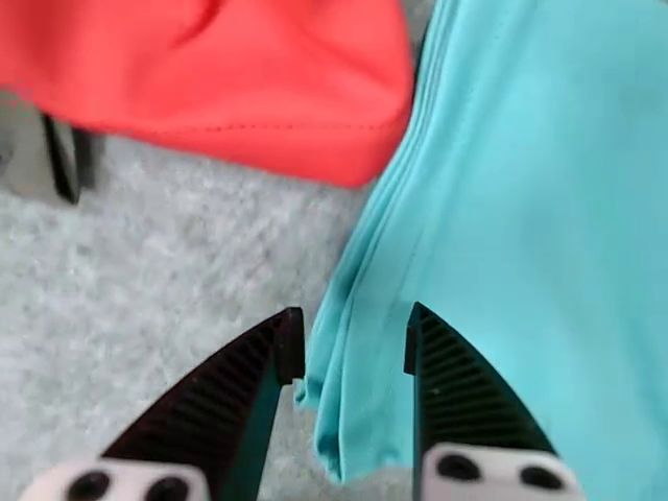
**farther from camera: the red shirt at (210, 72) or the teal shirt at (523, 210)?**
teal shirt

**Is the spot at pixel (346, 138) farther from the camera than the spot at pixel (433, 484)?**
yes

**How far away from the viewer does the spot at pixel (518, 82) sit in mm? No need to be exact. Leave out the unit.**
116

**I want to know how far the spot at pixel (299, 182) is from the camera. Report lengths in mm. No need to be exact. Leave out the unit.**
129

